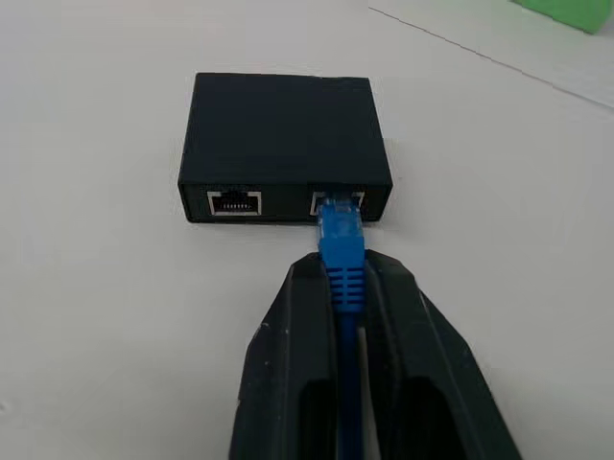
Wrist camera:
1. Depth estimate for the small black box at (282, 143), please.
Roughly 0.110 metres
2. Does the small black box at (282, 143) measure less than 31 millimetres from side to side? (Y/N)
N
